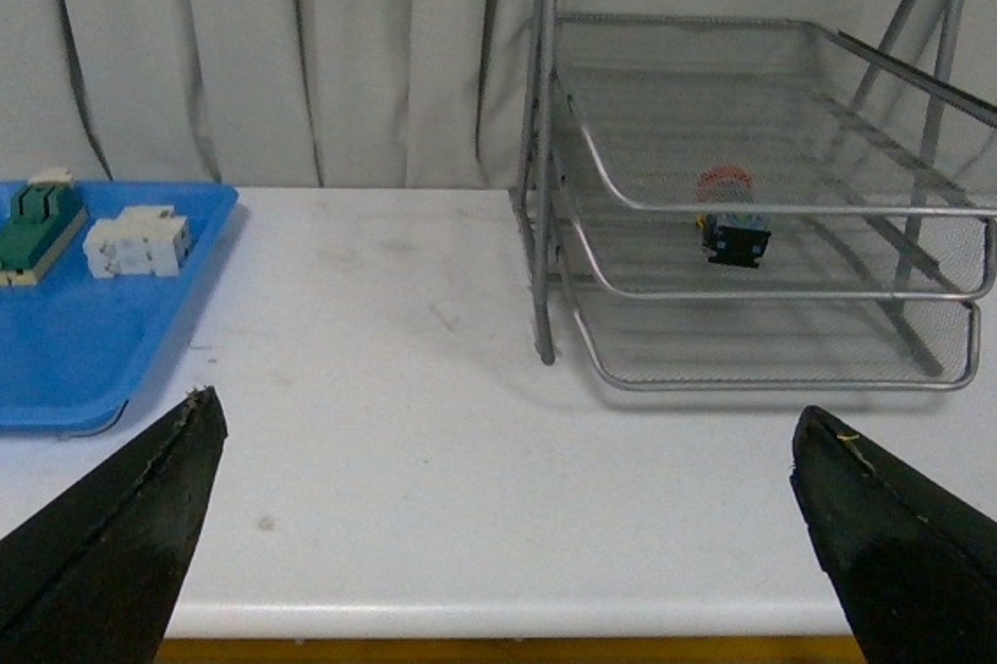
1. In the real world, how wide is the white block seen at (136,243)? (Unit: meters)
0.086 meters
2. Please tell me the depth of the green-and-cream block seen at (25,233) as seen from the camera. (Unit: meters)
0.606 meters
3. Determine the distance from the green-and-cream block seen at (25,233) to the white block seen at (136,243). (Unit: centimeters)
10.9 centimeters
